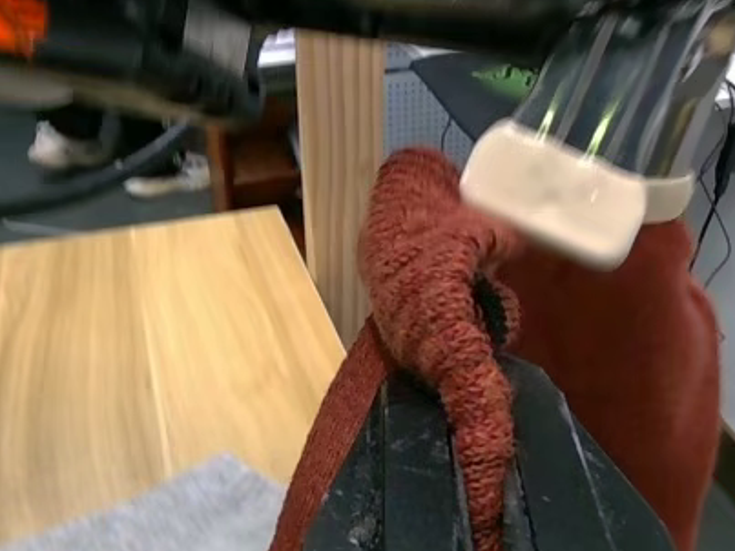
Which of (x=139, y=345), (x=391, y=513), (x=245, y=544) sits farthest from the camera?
(x=139, y=345)

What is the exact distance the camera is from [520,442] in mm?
68

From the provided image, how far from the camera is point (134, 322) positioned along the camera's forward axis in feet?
1.357

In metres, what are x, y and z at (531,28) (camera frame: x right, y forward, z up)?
(0.024, 0.106, 0.037)

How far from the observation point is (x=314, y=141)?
0.448 meters

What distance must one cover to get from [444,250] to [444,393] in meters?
0.020

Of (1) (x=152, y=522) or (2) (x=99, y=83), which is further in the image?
(1) (x=152, y=522)

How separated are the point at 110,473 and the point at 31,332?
12.2 centimetres

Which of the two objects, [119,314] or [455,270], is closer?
[455,270]

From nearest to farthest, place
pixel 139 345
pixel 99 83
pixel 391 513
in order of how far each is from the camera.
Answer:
pixel 391 513, pixel 99 83, pixel 139 345

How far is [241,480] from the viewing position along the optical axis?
31.4 centimetres

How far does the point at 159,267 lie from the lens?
0.465 m

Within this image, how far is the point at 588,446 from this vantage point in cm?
6.8

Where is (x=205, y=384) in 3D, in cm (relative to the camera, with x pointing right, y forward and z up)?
(-8.4, 37.2, -5.6)

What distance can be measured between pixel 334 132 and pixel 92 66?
33.7 centimetres

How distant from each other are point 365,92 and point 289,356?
0.163m

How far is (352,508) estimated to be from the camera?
0.212 feet

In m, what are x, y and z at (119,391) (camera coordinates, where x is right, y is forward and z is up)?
(-0.126, 0.364, -0.059)

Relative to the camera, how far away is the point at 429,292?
0.079m

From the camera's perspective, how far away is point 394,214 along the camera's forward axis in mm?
97

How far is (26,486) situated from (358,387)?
27.3 centimetres

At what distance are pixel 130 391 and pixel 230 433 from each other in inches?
2.43

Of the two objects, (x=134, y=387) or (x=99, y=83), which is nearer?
(x=99, y=83)
